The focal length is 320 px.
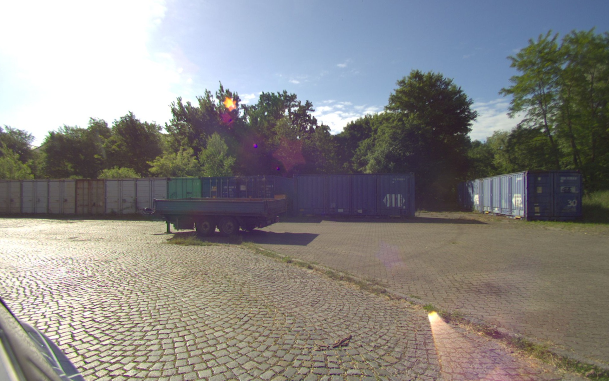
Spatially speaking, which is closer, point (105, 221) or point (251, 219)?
point (251, 219)

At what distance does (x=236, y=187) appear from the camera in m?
19.7

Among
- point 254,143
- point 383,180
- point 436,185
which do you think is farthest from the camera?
point 254,143

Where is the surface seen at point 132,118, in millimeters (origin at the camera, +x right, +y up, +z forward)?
(-23288, 9505, 44009)

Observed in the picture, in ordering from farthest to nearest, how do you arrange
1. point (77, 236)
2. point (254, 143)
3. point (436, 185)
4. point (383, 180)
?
point (254, 143)
point (436, 185)
point (383, 180)
point (77, 236)

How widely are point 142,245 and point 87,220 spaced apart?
12713mm

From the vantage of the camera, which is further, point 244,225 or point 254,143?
point 254,143

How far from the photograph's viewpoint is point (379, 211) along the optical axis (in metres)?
18.3

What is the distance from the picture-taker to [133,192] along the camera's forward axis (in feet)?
70.2

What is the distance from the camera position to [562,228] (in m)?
12.3

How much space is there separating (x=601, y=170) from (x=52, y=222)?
37663 mm

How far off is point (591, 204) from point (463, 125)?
15701 mm

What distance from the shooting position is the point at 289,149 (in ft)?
141

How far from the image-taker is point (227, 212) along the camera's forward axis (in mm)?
11595

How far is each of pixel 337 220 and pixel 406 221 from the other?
3520 mm

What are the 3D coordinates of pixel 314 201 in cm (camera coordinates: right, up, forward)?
(88, -68, 1921)

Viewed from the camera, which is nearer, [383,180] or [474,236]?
[474,236]

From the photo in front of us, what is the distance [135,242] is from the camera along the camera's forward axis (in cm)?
1085

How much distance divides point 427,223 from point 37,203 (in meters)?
26.5

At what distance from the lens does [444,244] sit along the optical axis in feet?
30.6

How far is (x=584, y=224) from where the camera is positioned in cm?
1354

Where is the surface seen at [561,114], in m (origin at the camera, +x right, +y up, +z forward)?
(25.18, 6.97, 30.47)

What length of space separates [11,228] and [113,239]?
27.0ft
